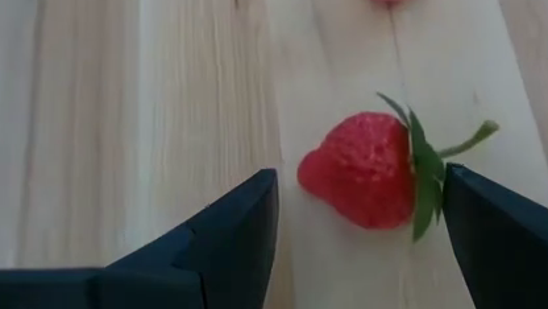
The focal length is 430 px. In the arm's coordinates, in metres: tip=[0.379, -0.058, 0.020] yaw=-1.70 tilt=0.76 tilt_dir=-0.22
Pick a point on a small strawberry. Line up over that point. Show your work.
Small strawberry: pixel (372, 171)
Spot straight below the gripper: (358, 185)
Gap right in the image ≈ 0.003 m
Gap up in the image ≈ 0.002 m
Image right, in the arm's axes = (cos(yaw), sin(yaw)) = (cos(-1.70), sin(-1.70)) = (-0.129, -0.992)
Image up, in the arm's axes = (-sin(yaw), cos(yaw)) = (0.992, -0.129)
Move = gap right × image right + gap up × image up = 0.003 × (-0.129, -0.992) + 0.002 × (0.992, -0.129) = (0.002, -0.003) m
New position = tip + move = (0.379, -0.058) + (0.002, -0.003) = (0.381, -0.061) m
Distance to move = √(0.002² + (-0.003)²) = 0.004 m
Lined up before the move (within 0.02 m)? 0.004 < 0.02, so yes
